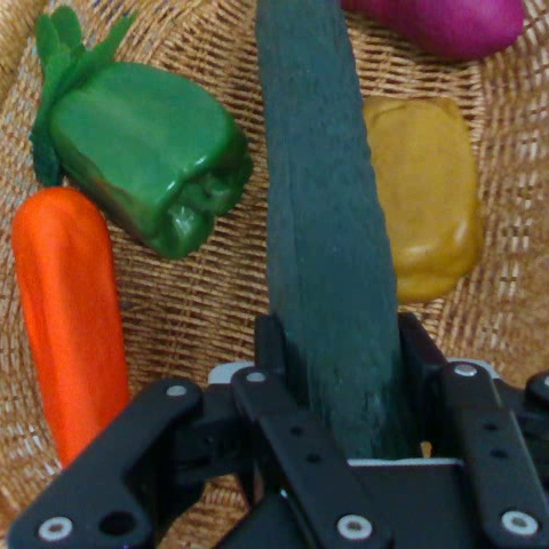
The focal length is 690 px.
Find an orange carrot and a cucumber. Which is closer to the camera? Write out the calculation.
Orange carrot: pixel (70, 315), depth ≈ 27.6 cm
Cucumber: pixel (327, 229), depth ≈ 18.5 cm
Depths: 18.5 < 27.6
Closer: cucumber
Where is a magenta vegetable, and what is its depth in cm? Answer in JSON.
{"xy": [442, 22], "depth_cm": 30.1}
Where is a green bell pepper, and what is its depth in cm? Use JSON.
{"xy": [149, 150], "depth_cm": 28.3}
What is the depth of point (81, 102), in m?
0.301
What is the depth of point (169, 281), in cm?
32.4
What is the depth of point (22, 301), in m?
0.289
